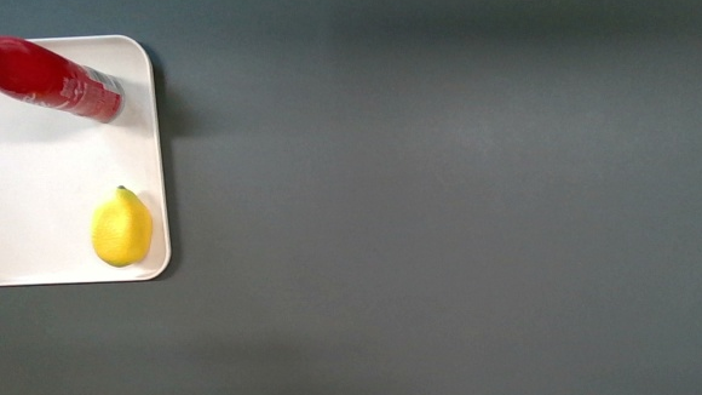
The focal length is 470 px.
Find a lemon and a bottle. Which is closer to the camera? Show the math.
Lemon: pixel (122, 224), depth ≈ 48.7 cm
Bottle: pixel (39, 76), depth ≈ 39.2 cm
Compare the depths: 39.2 < 48.7
Answer: bottle
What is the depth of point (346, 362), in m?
0.547
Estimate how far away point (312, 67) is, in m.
0.503
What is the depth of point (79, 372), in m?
0.553
